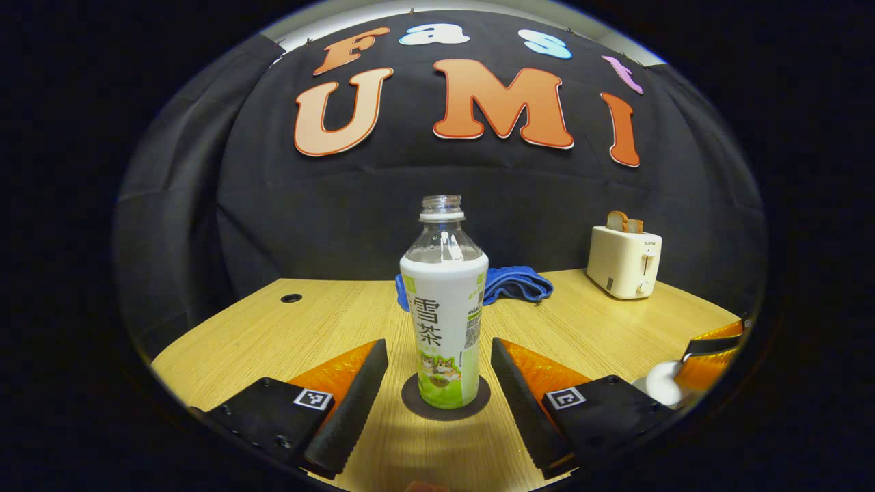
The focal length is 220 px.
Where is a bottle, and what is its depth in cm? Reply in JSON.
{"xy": [445, 264], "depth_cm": 11.0}
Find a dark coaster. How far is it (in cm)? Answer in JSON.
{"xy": [429, 412], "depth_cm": 14.1}
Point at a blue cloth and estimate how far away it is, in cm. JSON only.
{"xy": [511, 281], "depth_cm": 39.5}
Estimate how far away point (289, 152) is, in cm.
42.0
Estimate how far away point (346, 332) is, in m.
0.302
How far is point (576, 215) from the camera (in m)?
0.502
